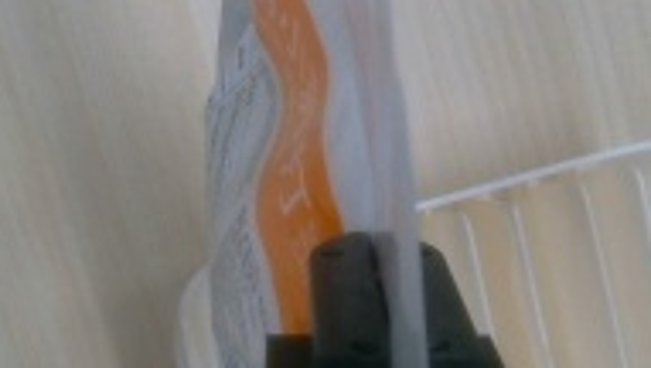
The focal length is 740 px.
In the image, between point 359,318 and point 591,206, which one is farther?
point 591,206

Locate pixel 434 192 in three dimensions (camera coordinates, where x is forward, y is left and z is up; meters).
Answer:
(0.353, -0.051, -0.005)

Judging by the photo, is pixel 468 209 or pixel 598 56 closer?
pixel 468 209

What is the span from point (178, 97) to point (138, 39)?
0.100ft

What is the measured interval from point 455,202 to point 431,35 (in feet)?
0.282

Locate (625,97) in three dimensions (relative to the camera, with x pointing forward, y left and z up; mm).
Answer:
(371, -147, 42)

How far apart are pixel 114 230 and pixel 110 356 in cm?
5.6

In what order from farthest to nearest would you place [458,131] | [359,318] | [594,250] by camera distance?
[458,131]
[594,250]
[359,318]

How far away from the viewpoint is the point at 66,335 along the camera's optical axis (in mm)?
320

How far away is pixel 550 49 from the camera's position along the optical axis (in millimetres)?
364

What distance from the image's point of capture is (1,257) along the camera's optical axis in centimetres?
31.5

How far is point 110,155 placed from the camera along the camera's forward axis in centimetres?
32.5

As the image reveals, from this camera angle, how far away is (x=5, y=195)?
0.316 m

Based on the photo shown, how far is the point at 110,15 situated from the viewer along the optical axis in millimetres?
326

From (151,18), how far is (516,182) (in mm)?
171

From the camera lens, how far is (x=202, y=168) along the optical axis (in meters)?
0.332

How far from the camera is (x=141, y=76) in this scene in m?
0.328

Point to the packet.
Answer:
(298, 90)
